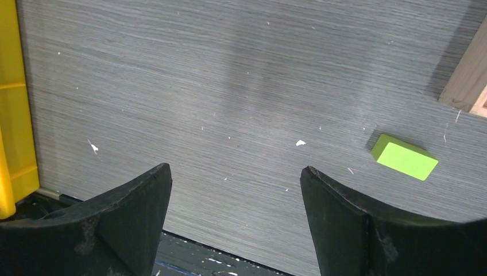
(1) Would you say the small lime-green block is wider than 10 millimetres?
Solution: Yes
